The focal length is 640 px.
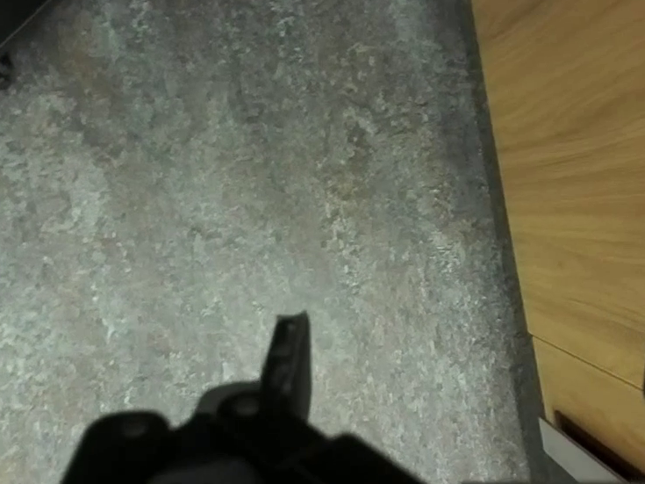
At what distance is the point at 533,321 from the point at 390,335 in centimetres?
20.7

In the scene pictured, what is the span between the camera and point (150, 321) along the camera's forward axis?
88.5cm

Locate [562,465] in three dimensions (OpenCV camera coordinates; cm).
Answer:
(28.3, 26.3, 73.8)

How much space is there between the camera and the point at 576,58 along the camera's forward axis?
0.563 m

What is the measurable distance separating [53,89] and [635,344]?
29.90 inches

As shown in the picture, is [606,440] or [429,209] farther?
[429,209]

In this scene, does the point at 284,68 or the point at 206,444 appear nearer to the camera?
the point at 206,444

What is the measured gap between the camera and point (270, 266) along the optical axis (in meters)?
0.890

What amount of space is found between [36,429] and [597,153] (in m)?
0.780

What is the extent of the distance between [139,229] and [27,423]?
30.2cm

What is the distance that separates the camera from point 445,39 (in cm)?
89.3

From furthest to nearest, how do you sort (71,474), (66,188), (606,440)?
(66,188), (606,440), (71,474)

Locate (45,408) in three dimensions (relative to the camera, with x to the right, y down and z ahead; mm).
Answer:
(-373, 225, 882)

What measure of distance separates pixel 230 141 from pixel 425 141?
0.879 feet

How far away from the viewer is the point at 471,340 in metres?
0.909

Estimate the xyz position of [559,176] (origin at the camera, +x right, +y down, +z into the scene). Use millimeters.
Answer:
(238, -65, 636)

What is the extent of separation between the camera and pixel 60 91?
2.854ft

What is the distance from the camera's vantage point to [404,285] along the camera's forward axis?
901 millimetres

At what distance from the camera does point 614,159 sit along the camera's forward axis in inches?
20.83

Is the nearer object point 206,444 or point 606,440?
point 206,444

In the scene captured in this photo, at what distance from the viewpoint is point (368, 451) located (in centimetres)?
9.5

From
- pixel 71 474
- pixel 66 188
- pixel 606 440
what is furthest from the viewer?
pixel 66 188

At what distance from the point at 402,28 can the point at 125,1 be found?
0.369 metres
